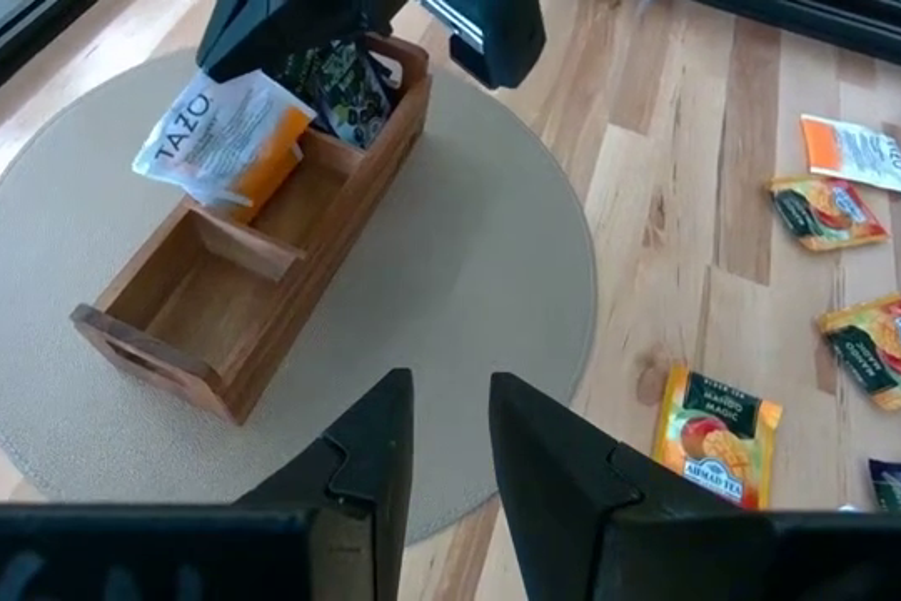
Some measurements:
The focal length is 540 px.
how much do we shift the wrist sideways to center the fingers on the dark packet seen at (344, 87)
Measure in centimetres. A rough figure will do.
Left: 5 cm

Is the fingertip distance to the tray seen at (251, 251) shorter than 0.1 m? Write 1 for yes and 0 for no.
0

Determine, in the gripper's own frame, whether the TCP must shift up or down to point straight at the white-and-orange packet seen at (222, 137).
Up

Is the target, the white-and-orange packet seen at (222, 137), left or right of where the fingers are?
Left

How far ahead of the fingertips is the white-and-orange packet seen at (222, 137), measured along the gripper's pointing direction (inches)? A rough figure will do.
Approximately 7 in

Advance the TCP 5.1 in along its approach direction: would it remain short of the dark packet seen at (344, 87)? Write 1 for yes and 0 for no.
1

